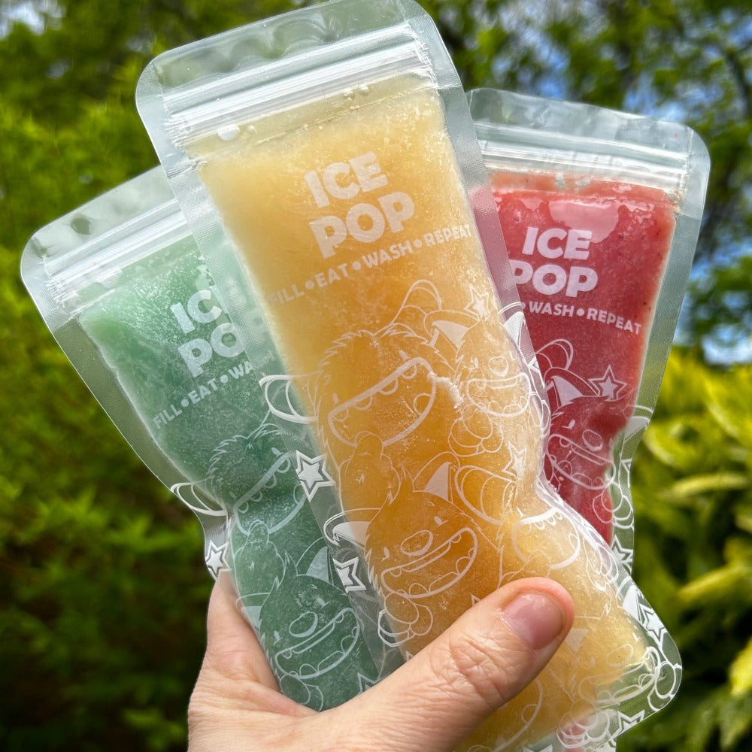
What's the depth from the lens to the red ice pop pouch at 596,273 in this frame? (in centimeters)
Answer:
Maybe 31cm.
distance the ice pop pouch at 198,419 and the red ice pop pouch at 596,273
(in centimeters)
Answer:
Close to 12cm.
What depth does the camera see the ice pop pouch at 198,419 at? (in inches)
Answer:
12in from the camera.
